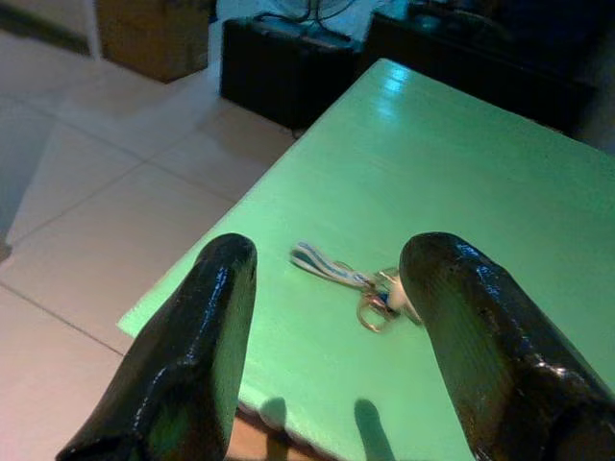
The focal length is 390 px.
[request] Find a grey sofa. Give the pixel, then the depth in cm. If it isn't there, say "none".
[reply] none
